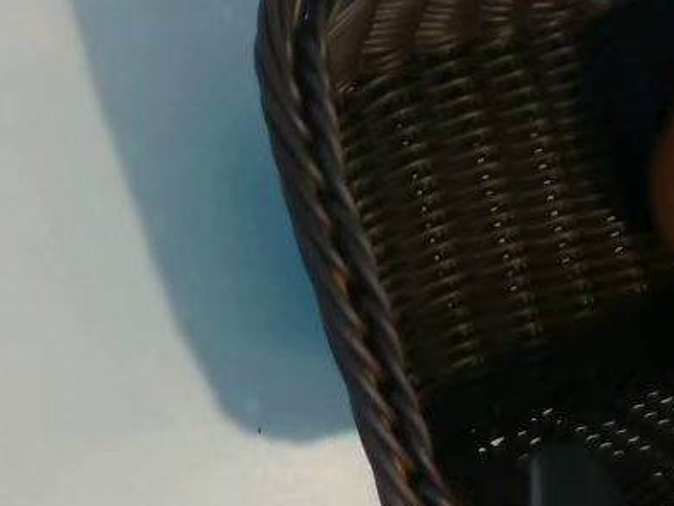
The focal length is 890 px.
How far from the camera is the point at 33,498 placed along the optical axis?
1.041ft

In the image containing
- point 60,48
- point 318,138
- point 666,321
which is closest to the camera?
point 318,138

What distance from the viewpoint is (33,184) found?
0.974 feet

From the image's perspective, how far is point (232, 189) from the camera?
31.9 cm

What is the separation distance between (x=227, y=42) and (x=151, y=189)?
58 mm

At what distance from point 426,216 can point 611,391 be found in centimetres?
10.3

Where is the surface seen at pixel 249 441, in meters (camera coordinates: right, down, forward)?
(-0.033, 0.070, 0.339)

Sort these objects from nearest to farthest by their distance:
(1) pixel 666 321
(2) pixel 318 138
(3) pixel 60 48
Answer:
1. (2) pixel 318 138
2. (3) pixel 60 48
3. (1) pixel 666 321

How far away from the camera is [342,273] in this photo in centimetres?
23.2

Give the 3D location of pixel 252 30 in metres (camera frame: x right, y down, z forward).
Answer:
(-0.030, -0.079, 0.311)

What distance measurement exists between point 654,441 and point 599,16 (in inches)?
6.36

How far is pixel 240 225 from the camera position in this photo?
323 mm

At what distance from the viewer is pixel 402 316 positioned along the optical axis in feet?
1.080

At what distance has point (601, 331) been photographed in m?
0.354

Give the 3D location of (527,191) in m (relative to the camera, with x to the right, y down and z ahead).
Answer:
(0.073, -0.024, 0.339)

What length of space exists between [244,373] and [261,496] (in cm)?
4.9

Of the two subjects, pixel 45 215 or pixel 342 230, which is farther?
pixel 45 215

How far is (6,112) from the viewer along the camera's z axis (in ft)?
0.951

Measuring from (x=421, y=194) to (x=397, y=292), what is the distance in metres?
0.037

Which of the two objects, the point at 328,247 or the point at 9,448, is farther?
the point at 9,448

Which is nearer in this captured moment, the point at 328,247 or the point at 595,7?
the point at 328,247

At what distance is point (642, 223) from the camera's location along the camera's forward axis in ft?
1.163

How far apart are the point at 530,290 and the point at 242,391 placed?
11.6 cm
